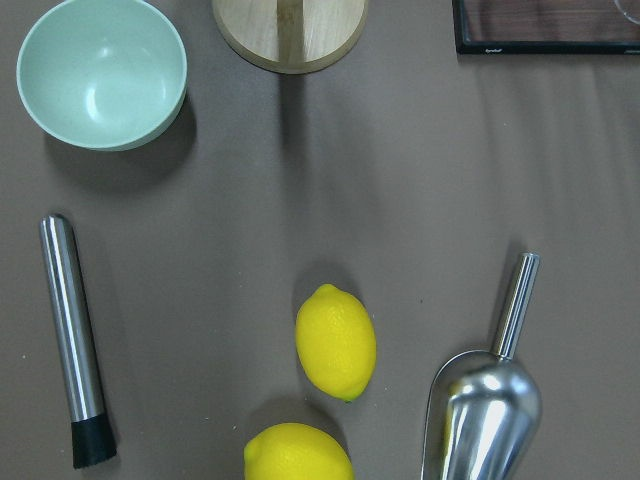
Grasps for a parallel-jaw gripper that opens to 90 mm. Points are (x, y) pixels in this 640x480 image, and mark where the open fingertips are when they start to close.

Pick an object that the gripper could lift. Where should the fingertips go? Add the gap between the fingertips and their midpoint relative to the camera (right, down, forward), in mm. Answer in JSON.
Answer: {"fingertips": [[299, 384], [367, 297]], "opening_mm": 90, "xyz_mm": [11, 84, 380]}

